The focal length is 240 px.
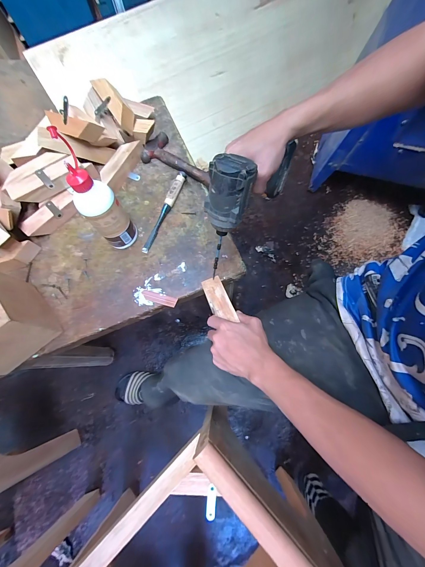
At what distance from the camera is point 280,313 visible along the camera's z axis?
0.460 m

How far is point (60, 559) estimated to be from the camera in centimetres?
80.7

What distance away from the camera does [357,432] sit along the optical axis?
0.260m

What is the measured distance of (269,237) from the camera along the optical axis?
112.9 cm

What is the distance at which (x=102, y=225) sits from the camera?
1.501ft

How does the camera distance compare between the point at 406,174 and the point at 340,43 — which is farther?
the point at 340,43

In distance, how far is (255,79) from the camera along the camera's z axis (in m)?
1.158

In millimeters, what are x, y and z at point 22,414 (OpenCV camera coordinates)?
(-764, 526, 952)

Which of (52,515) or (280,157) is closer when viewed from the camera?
(280,157)

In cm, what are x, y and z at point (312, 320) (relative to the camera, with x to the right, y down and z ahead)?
(18.0, 6.6, 42.7)

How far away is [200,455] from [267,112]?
4.981ft

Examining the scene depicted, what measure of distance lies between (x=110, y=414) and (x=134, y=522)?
54.9cm

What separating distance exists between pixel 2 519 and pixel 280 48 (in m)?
2.293

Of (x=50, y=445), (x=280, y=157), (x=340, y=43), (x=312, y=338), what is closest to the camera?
(x=280, y=157)

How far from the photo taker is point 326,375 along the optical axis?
1.308ft

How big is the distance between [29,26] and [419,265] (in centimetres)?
158.2

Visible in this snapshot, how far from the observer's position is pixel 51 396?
3.166 ft

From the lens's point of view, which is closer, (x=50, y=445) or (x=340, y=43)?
(x=50, y=445)

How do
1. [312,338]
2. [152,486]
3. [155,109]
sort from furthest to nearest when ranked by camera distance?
1. [155,109]
2. [152,486]
3. [312,338]

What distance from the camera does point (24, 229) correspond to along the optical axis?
0.549 metres

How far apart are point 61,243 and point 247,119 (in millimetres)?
1145

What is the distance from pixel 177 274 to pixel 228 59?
1183 mm

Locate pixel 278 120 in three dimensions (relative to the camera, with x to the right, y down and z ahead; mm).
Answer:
(92, -225, 326)
